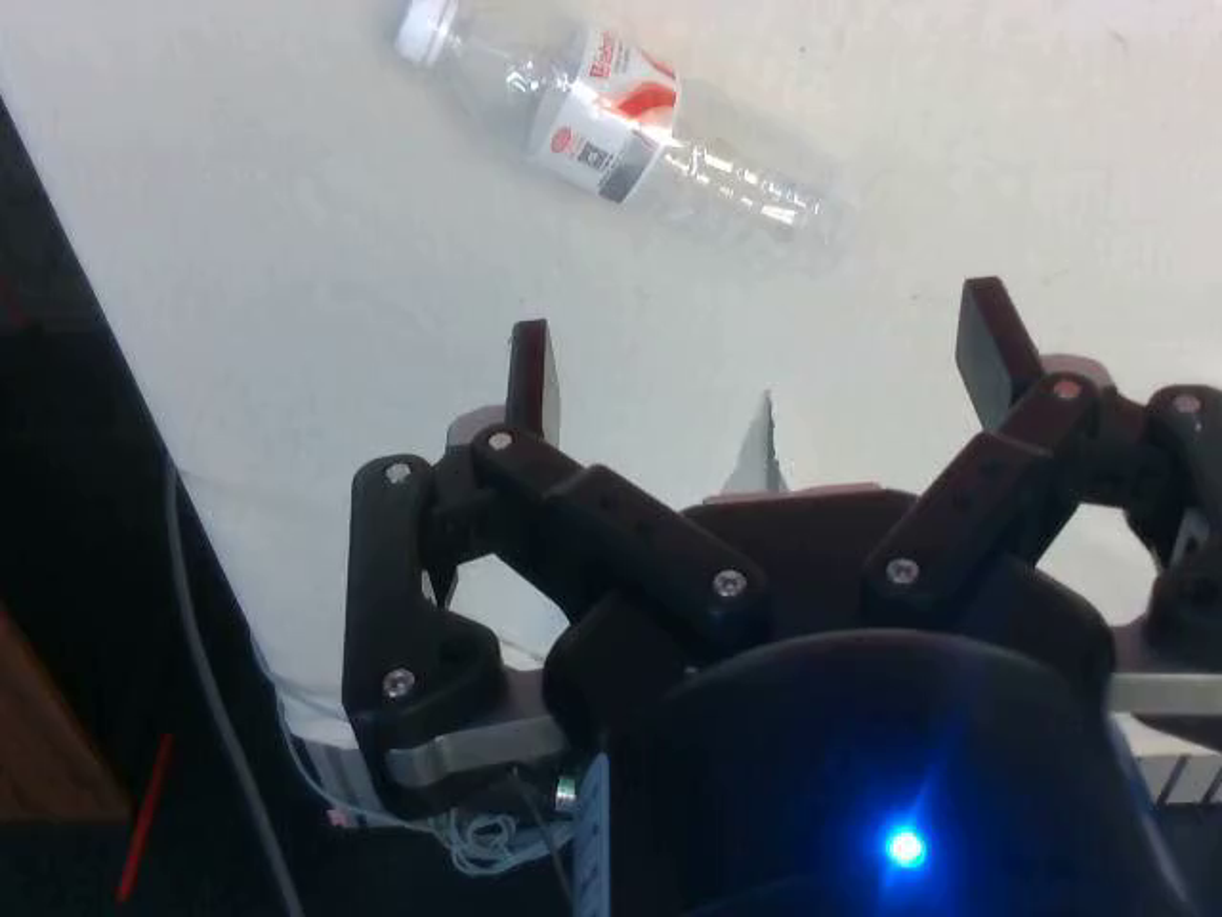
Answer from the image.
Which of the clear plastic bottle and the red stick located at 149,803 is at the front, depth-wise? the clear plastic bottle
